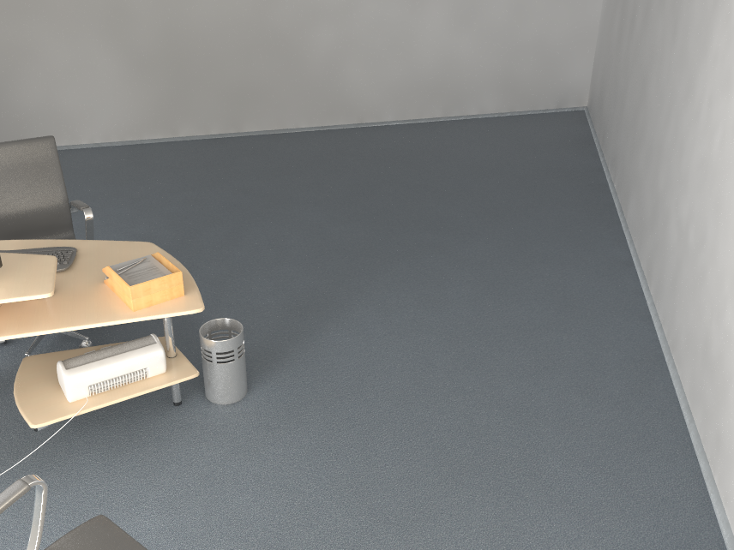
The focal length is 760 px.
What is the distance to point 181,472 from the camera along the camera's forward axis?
331 cm

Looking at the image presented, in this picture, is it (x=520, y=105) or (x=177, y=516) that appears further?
(x=520, y=105)

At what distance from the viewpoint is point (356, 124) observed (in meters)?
7.82

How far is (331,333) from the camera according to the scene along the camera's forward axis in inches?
170

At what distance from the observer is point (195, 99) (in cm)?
723

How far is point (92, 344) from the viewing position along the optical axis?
4.13 meters

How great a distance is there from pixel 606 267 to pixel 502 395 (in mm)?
1695

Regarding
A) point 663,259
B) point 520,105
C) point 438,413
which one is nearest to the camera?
point 438,413

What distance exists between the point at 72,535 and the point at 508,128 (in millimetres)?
6455

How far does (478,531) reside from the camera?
3.04 m

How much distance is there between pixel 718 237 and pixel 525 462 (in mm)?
1364

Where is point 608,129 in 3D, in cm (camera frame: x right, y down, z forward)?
(221, -133, 692)

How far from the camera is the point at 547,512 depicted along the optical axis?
313 centimetres

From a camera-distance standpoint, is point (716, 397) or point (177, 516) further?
point (716, 397)

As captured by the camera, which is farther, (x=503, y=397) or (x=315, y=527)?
(x=503, y=397)

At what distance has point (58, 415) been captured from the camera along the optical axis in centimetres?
320

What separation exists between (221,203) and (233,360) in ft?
7.84

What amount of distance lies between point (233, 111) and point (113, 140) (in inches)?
45.6

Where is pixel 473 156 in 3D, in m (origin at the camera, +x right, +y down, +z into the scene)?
(1.00, -1.11, 7.06)

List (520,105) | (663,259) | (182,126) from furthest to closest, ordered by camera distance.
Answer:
1. (520,105)
2. (182,126)
3. (663,259)

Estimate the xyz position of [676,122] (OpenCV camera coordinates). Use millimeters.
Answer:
(1822, -903, 4456)

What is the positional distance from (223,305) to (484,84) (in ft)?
15.2

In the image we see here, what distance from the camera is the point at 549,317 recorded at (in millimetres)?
4507
